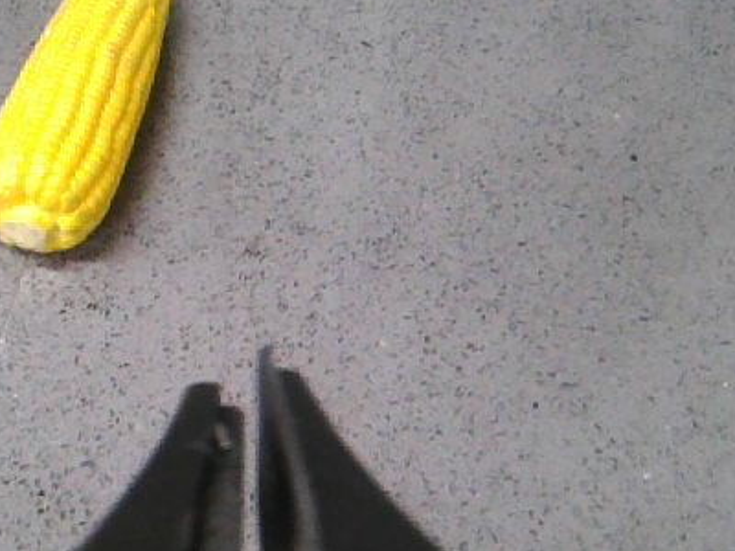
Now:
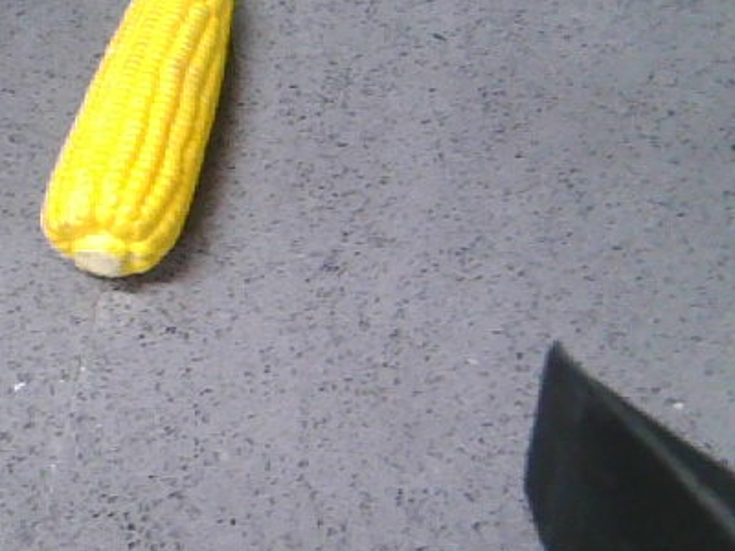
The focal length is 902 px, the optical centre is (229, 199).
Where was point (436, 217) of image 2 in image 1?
[355, 209]
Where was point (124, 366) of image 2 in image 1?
[43, 339]
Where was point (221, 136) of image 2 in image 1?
[153, 125]
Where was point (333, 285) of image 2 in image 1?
[254, 269]
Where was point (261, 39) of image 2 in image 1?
[197, 37]
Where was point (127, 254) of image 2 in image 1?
[53, 227]
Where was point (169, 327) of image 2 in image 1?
[91, 304]
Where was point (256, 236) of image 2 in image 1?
[181, 220]
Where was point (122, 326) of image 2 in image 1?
[43, 300]
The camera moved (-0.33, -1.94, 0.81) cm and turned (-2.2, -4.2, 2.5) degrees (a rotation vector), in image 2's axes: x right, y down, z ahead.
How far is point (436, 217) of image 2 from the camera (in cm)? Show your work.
Match in image 1: (355, 209)
Lens distortion: small
Without the rotation = (355, 209) rotated by (2.2, 4.2, -2.5) degrees = (423, 167)
Disparity in y = 167 − 217 = -50 px
Pixels from centre = 167 − 199 = -32 px
Depth = (focal length × move down − pixels from centre × move ahead) / disparity = (902 × (-1.94) − (-32) × 0.81) / (-50) = (-1749.88 − (-25.92)) / (-50) = -1723.96 / (-50) = 34.5 cm
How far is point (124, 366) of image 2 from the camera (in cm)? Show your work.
Match in image 1: (43, 339)
Lens distortion: small
Without the rotation = (43, 339) rotated by (2.2, 4.2, -2.5) degrees = (117, 309)
Disparity in y = 309 − 366 = -57 px
Pixels from centre = 309 − 199 = 110 px
Depth = (focal length × move down − pixels from centre × move ahead) / disparity = (902 × (-1.94) − 110 × 0.81) / (-57) = (-1749.88 − 89.1) / (-57) = -1838.98 / (-57) = 32.3 cm
